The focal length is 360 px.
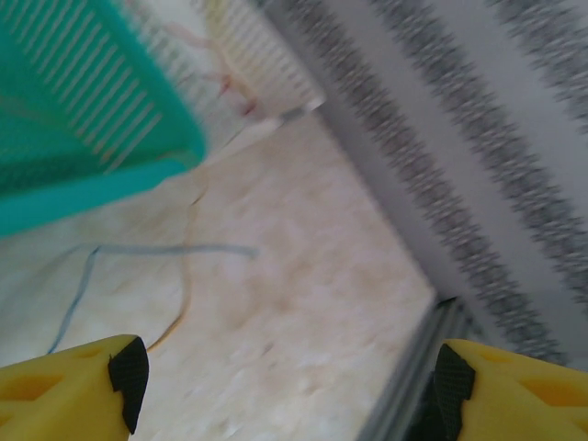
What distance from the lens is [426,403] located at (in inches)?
18.44

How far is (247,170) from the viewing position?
1.495ft

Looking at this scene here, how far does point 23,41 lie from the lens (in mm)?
296

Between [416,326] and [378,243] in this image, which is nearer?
[416,326]

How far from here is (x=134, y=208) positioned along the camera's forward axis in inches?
12.74

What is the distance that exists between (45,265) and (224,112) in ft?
0.660

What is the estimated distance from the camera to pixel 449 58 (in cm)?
59.8

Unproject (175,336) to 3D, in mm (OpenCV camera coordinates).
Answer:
(-91, 92, 291)

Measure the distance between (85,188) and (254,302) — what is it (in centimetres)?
21.4

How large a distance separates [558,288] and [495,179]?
0.209 meters

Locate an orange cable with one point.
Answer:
(188, 294)

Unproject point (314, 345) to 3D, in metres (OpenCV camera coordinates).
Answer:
(0.029, 0.131, 0.387)

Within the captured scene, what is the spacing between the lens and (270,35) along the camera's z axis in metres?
0.503

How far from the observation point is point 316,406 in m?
0.351

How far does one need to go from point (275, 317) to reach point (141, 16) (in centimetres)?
32.0

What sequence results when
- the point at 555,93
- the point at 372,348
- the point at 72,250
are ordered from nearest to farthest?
the point at 72,250
the point at 372,348
the point at 555,93

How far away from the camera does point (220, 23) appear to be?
1.718 ft

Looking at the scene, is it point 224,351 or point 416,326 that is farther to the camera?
point 416,326
